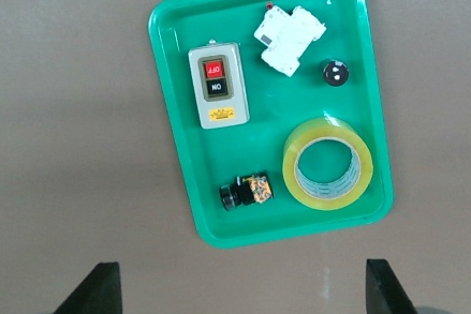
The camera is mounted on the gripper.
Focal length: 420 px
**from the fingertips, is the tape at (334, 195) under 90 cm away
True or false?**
True

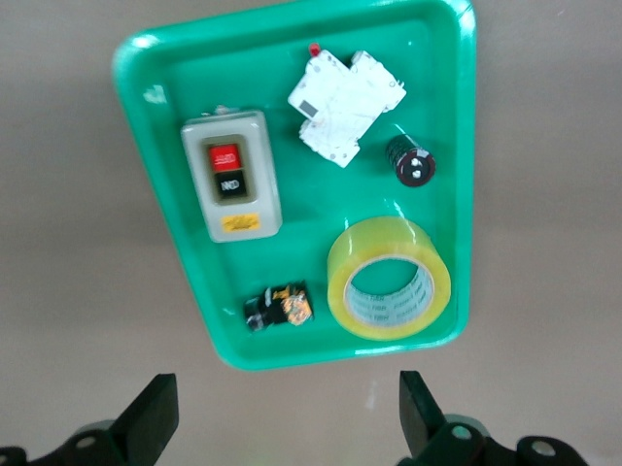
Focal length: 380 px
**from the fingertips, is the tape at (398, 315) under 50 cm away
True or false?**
True

